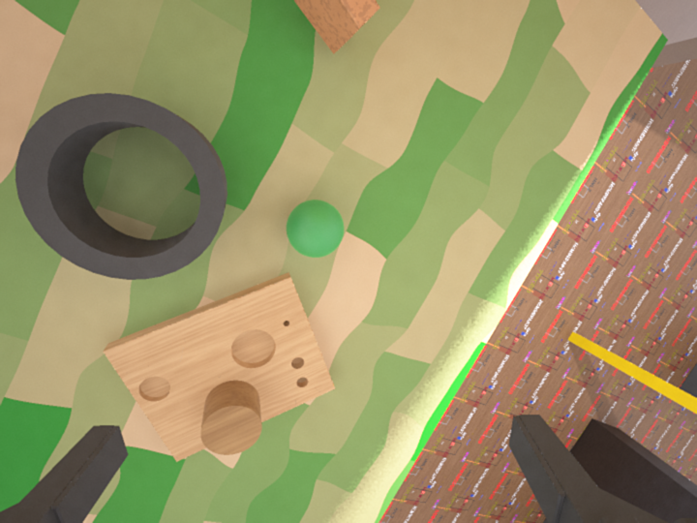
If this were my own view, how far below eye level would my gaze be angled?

~67°

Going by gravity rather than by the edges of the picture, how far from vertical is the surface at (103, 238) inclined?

~0°

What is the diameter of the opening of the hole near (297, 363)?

~1.1 cm

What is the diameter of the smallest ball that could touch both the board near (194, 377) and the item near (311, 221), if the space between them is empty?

~2.3 cm

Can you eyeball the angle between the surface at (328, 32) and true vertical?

~0°

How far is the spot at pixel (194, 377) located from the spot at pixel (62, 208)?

~15.0 cm

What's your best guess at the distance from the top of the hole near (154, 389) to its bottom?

~0.5 cm

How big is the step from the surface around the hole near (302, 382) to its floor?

~0.7 cm

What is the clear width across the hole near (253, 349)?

~3.5 cm

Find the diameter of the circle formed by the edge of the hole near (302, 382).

~1.0 cm

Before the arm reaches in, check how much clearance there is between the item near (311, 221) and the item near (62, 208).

~4.3 cm

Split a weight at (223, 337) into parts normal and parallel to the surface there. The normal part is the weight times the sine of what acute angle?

~90°

